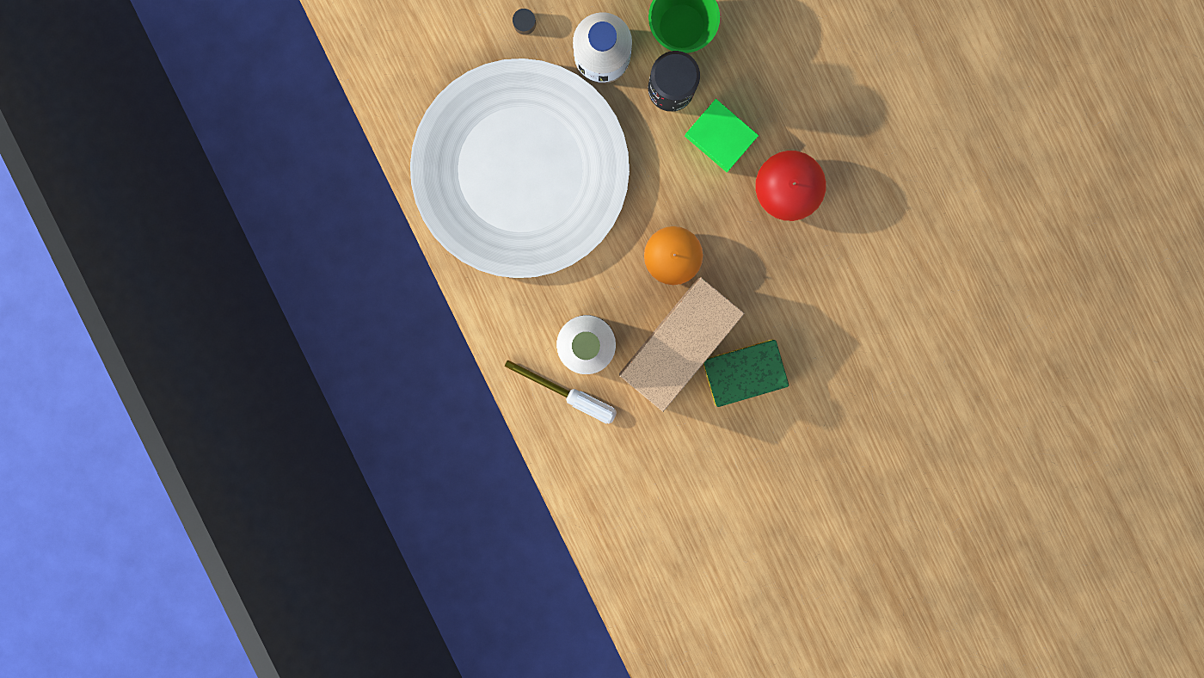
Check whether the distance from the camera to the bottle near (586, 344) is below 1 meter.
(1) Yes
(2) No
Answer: (2) No
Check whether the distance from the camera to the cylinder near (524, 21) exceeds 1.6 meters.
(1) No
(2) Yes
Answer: (2) Yes
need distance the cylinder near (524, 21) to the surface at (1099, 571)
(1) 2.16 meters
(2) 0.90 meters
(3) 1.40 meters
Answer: (2) 0.90 meters
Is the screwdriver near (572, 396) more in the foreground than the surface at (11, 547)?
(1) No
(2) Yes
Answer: (2) Yes
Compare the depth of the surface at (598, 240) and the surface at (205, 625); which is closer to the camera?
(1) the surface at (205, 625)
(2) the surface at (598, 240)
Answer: (2) the surface at (598, 240)
